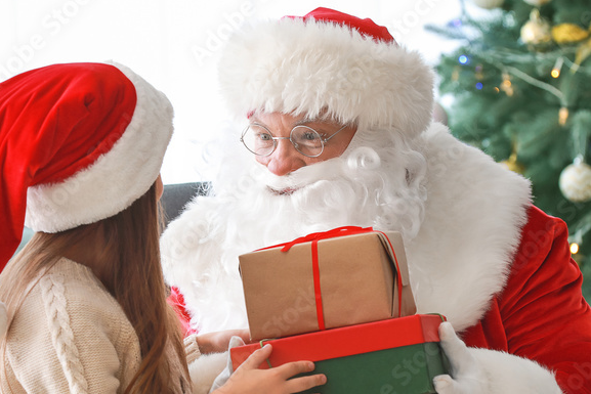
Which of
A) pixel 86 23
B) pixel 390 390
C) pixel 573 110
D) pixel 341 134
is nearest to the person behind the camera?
pixel 390 390

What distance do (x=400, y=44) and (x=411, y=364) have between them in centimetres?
85

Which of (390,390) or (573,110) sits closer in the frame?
(390,390)

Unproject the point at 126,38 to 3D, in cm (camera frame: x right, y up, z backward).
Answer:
(-70, 66, -329)

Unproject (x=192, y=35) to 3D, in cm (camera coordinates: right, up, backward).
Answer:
(-44, 69, -335)

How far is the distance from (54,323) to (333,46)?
79cm

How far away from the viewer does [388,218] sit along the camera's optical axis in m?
1.58

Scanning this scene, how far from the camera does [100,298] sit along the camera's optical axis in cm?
119

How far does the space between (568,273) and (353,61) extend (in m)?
0.62

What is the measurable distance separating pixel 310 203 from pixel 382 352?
53 centimetres

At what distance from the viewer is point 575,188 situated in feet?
8.58

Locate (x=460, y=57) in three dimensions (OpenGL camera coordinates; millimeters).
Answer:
(608, 513, -2884)

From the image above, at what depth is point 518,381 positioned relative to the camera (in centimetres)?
132

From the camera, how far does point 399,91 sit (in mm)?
1611

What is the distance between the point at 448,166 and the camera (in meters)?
1.70

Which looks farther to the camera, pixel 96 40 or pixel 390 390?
pixel 96 40

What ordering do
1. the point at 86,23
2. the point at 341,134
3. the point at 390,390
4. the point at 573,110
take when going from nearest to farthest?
the point at 390,390
the point at 341,134
the point at 573,110
the point at 86,23

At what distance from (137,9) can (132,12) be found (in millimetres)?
25

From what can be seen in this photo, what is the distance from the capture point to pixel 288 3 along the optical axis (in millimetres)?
3482

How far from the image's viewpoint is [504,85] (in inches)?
111

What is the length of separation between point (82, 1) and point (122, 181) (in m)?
2.27

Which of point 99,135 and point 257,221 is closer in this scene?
point 99,135

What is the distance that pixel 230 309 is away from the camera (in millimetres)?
1621
